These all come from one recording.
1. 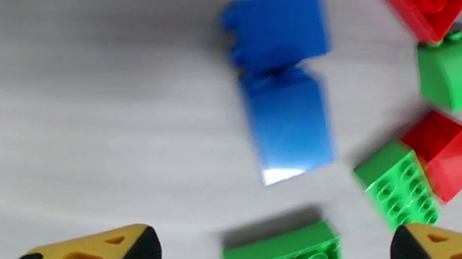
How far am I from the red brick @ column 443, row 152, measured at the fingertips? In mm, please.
around 116 mm
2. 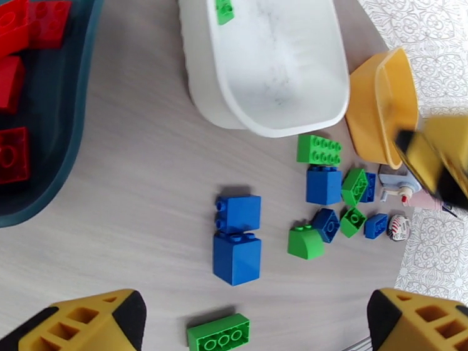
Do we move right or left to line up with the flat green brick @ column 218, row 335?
left
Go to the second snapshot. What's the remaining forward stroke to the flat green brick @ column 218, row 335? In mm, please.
around 75 mm
